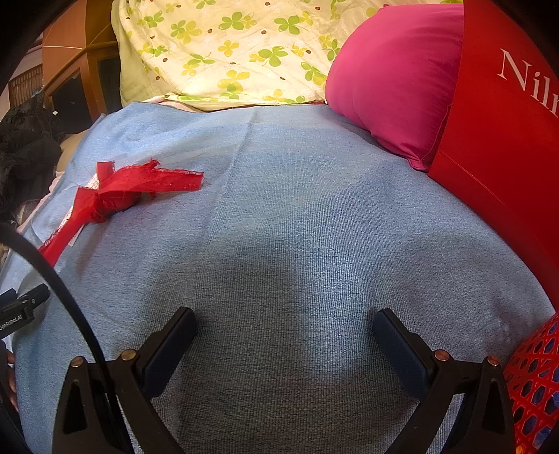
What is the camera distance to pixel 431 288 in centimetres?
11.9

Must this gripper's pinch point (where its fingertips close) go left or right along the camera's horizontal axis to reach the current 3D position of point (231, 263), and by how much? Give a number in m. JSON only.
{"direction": "left", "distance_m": 0.034}

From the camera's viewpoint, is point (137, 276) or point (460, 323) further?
point (137, 276)

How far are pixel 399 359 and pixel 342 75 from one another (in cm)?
41.1

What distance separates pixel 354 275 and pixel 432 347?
0.226 ft

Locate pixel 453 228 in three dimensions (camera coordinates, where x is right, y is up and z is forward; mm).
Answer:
(160, 17, 155)

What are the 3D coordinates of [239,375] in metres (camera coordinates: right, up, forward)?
(-0.022, -0.064, 0.092)

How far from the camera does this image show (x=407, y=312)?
4.36 inches

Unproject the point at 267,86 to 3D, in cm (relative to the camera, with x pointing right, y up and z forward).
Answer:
(-4.7, 47.8, 50.8)

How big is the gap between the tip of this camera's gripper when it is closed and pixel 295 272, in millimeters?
22

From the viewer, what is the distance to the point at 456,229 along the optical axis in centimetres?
15.5

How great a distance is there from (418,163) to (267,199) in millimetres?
193

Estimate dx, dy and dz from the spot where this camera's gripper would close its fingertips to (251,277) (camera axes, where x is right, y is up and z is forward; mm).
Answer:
(-21, 18, 0)

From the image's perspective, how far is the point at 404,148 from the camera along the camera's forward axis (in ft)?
0.711

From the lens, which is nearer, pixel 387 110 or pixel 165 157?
pixel 387 110

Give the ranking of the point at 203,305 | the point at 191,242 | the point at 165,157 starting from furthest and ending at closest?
the point at 165,157 > the point at 191,242 > the point at 203,305

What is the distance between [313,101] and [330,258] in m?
0.599

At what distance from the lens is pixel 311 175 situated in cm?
19.8

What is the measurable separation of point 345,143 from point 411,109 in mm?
105

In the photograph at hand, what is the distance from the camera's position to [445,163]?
0.172 metres

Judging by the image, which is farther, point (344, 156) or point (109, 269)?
point (344, 156)

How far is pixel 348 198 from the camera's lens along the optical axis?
0.175m

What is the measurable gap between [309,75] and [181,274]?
682 millimetres

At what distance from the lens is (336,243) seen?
144 mm

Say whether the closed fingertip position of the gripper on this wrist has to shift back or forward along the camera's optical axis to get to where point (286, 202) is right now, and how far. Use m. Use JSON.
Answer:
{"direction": "forward", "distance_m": 0.043}

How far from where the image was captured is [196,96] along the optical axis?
1.621ft

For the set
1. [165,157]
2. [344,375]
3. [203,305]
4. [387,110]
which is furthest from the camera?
[165,157]
